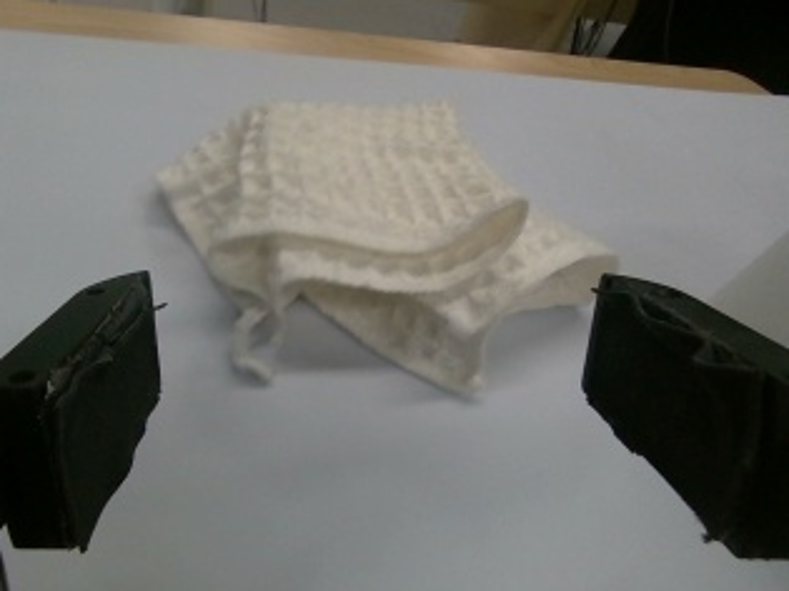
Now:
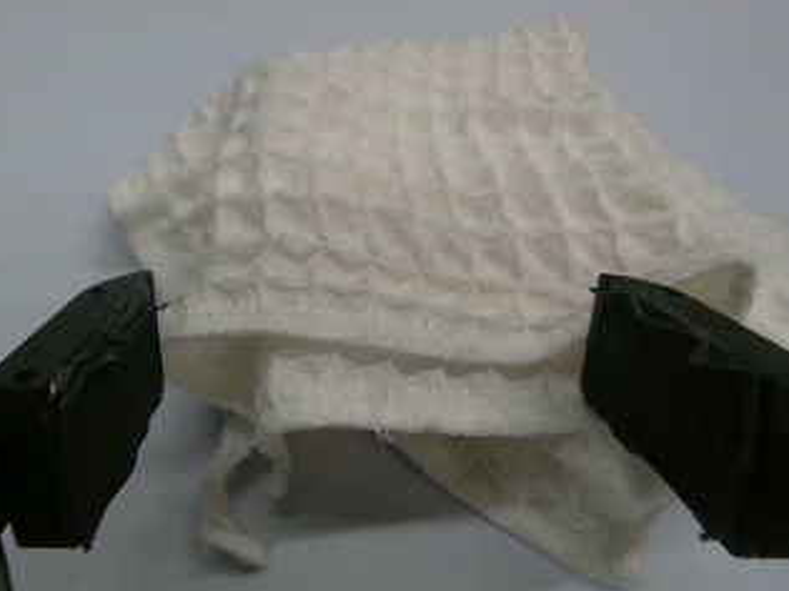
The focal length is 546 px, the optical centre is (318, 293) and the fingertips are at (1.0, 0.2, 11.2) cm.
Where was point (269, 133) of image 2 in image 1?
[271, 142]
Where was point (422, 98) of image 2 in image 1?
[357, 137]
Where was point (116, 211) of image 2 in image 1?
[165, 187]
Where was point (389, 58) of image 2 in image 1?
[337, 113]
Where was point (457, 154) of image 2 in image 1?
[378, 166]
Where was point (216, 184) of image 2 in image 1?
[239, 167]
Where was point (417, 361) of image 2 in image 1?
[358, 255]
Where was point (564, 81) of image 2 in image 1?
[442, 135]
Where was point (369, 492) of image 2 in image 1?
[330, 352]
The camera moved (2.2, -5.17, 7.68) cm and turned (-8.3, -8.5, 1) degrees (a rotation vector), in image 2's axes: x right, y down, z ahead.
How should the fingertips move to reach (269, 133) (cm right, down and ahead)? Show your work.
Same point in image 1: (271, 142)
Lens distortion: small
Corrected for the turn = (271, 142) rotated by (8.3, 8.5, -1) degrees = (348, 53)
Disparity in y = 53 − 133 = -80 px
Pixels from centre = 53 − 293 = -240 px
Depth = (focal length × move down − pixels from centre × move ahead) ÷ disparity = (546 × (-5.17) − (-240) × 7.68) ÷ (-80) = (-2822.82 − (-1843.2)) ÷ (-80) = -979.62 ÷ (-80) = 12.2 cm
Right of the camera = (x − centre x) × depth ÷ focal length = (269 − 318) × 12.2 ÷ 546 = -1.1 cm
Down from the camera = (y − centre y) × depth ÷ focal length = (133 − 293) × 12.2 ÷ 546 = -3.6 cm
Offset = (right, down, depth) − fingertips = (-1.1, -3.6, 12.2) − (1.0, 0.2, 11.2) = (-2.1, -3.8, 1.0) cm
Between the fingers? no
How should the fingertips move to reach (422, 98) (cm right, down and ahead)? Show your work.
Same point in image 1: (357, 137)
Lens distortion: small
Corrected for the turn = (357, 137) rotated by (8.3, 8.5, -1) degrees = (441, 41)
Disparity in y = 41 − 98 = -57 px
Pixels from centre = 41 − 293 = -252 px
Depth = (focal length × move down − pixels from centre × move ahead) ÷ disparity = (546 × (-5.17) − (-252) × 7.68) ÷ (-57) = (-2822.82 − (-1935.36)) ÷ (-57) = -887.46 ÷ (-57) = 15.6 cm
Right of the camera = (x − centre x) × depth ÷ focal length = (422 − 318) × 15.6 ÷ 546 = 3.0 cm
Down from the camera = (y − centre y) × depth ÷ focal length = (98 − 293) × 15.6 ÷ 546 = -5.6 cm
Offset = (right, down, depth) − fingertips = (3.0, -5.6, 15.6) − (1.0, 0.2, 11.2) = (2.0, -5.8, 4.4) cm
Between the fingers? no
